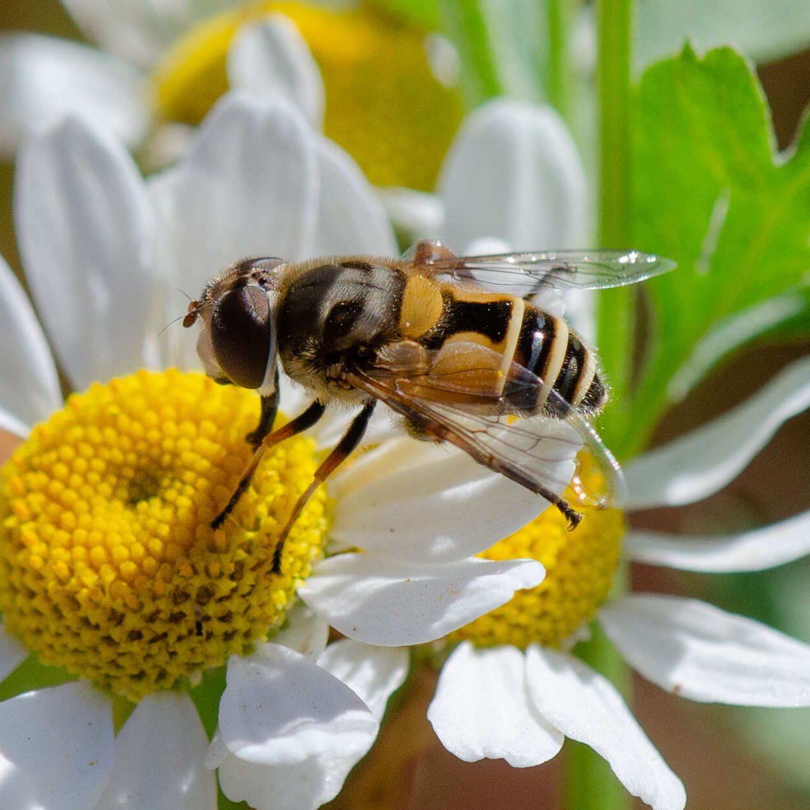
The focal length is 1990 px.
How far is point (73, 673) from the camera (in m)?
0.052
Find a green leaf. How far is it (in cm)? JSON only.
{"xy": [781, 211], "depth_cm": 5.4}
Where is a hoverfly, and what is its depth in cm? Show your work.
Position in the image: (419, 352)
Edges: (183, 324), (595, 364)
Apparent size = √((595 − 183)² + (364 − 324)²) = 414 px
Actual size ≈ 1.1 cm
Depth = focal length × actual size / apparent size = 1990 × 1.1 / 414 = 5.3 cm
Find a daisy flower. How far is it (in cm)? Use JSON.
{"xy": [80, 507], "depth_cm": 5.3}
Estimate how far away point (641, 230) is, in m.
0.057
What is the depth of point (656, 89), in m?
0.054
